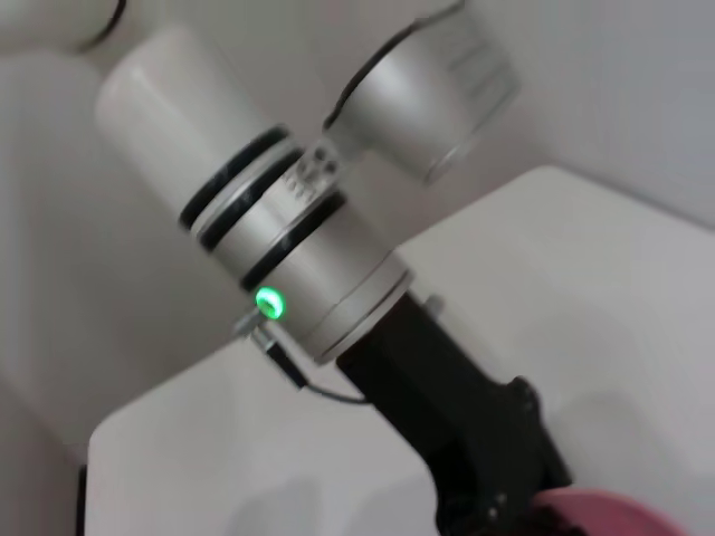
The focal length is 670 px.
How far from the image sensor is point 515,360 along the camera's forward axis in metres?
0.559

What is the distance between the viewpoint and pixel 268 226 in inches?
10.96

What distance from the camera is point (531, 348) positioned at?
565 millimetres
